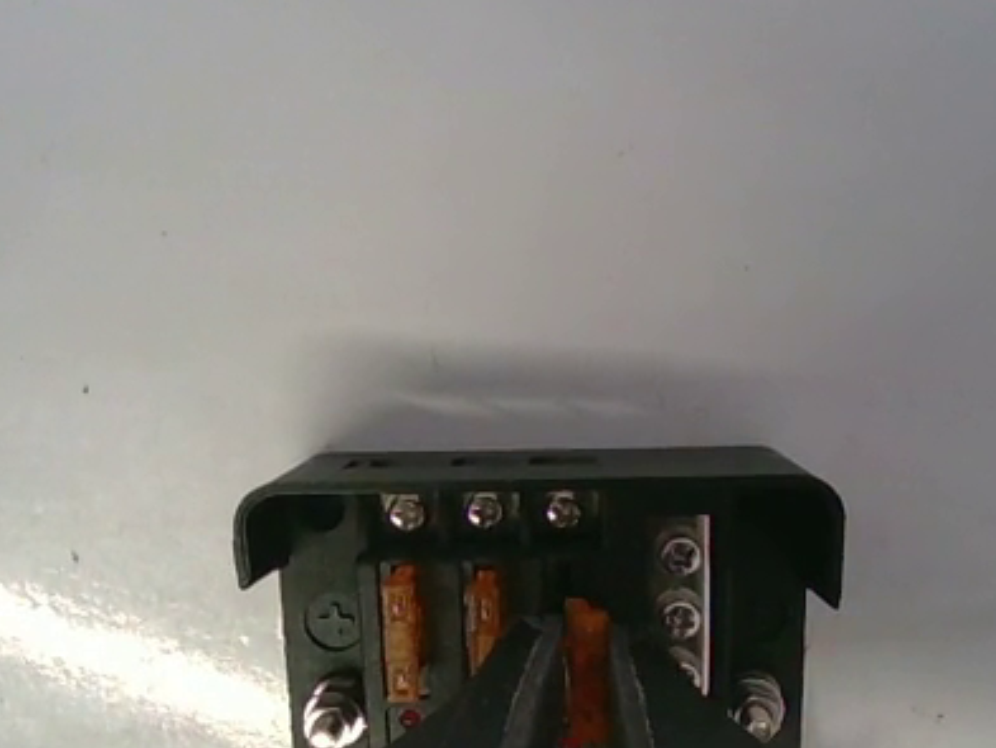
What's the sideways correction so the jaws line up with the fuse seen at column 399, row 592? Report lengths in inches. left 1.0
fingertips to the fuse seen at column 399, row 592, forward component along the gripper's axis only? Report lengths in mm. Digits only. 7
